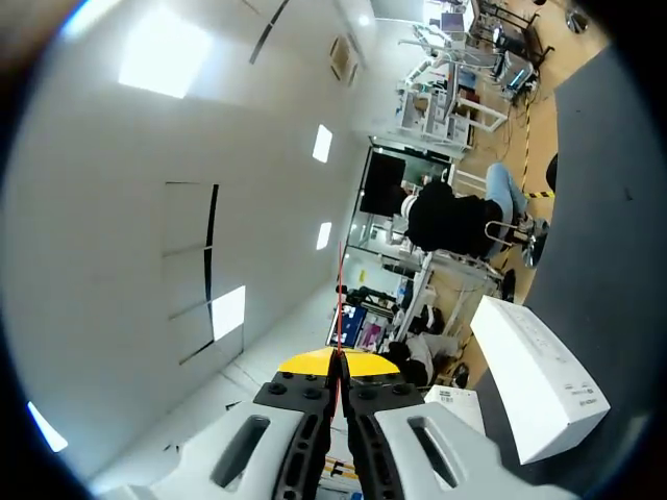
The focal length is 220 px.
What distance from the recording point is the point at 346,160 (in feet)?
15.631

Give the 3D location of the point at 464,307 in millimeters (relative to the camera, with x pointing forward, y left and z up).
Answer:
(2239, -1470, -620)

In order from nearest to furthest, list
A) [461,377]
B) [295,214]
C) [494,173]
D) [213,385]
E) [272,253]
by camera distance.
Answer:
[494,173] → [461,377] → [213,385] → [272,253] → [295,214]

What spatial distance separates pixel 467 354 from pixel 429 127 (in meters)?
3.873

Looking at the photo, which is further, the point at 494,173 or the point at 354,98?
the point at 354,98

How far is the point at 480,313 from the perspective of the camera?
29.7cm

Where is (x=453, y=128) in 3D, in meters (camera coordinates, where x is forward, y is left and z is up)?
(3.317, -2.215, 2.451)

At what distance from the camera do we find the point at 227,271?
87.25 inches

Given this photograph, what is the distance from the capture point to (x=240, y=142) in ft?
5.799

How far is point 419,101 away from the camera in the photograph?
3.372m

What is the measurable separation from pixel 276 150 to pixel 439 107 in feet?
10.877

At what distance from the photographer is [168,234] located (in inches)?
52.69

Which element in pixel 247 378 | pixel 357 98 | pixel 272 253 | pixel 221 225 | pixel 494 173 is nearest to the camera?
pixel 494 173

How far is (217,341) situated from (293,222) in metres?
2.086

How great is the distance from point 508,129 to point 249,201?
10.359 ft

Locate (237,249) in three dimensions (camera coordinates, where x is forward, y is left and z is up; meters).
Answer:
(2.279, 1.148, 0.064)

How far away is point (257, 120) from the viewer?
1848 millimetres

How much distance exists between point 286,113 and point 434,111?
293.7 cm

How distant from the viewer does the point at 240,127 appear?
1.677 m

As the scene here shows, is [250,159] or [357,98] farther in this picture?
[357,98]

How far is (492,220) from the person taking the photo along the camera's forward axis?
1.008 meters

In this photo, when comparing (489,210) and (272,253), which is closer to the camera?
(489,210)

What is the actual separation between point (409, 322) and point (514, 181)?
1472 mm
